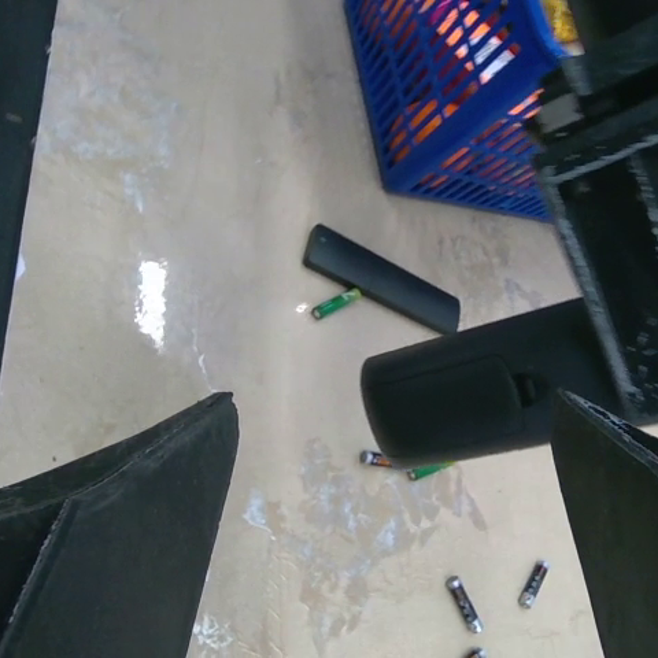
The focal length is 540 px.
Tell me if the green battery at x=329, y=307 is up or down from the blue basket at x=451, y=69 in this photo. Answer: down
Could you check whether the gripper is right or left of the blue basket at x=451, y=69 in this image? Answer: left
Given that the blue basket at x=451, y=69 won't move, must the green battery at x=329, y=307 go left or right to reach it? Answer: right
